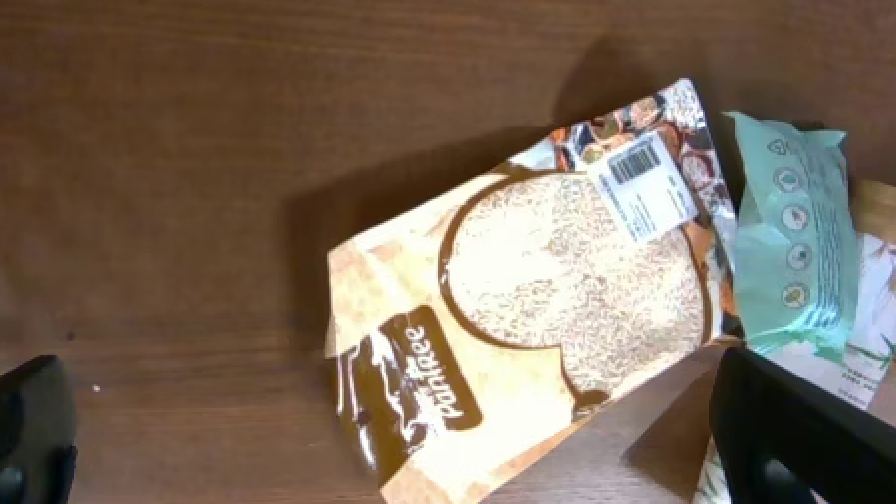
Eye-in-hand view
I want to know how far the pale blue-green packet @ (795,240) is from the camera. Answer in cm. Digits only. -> 30.3
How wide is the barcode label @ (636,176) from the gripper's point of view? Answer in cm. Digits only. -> 3.9
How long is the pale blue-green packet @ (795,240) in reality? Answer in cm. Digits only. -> 10.8
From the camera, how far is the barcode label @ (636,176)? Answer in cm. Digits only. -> 33.2
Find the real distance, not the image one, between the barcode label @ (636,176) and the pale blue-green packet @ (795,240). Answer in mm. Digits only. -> 77
